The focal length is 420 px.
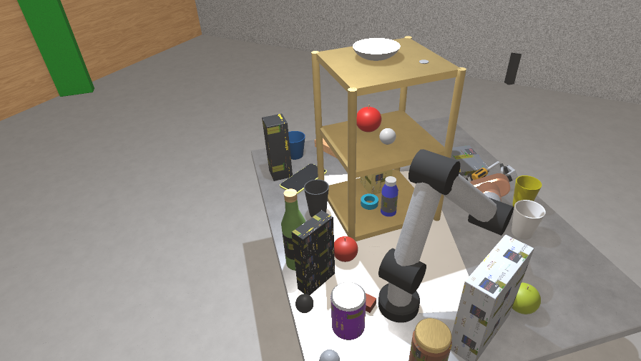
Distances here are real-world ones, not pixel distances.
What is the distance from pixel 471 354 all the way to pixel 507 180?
0.459 meters

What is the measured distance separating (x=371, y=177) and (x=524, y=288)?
497 mm

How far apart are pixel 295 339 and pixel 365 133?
0.934 meters

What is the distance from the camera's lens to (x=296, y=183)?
53.38 inches

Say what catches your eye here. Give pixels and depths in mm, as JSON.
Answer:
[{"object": "cup", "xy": [296, 146], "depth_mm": 1442}, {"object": "ball", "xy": [304, 303], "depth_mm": 942}, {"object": "bottle", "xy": [389, 197], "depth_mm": 1153}, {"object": "box", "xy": [489, 297], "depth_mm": 729}]

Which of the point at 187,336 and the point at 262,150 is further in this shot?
the point at 187,336

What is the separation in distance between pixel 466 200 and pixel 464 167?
1.780 feet

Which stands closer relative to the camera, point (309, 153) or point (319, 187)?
point (319, 187)

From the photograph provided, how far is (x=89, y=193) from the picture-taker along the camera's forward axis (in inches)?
97.47

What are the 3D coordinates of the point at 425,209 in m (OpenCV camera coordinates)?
(0.209, 0.058, 0.829)

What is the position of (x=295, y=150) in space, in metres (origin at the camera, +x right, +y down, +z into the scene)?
(-0.088, -0.106, 1.452)

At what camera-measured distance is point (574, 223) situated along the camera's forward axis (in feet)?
6.931

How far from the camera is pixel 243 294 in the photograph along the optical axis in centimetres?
183.5

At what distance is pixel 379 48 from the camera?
3.423 ft

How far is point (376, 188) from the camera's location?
1.266 metres

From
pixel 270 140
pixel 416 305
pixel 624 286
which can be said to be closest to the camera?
pixel 416 305

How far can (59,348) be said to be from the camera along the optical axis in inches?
65.33

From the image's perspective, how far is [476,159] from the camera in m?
1.414
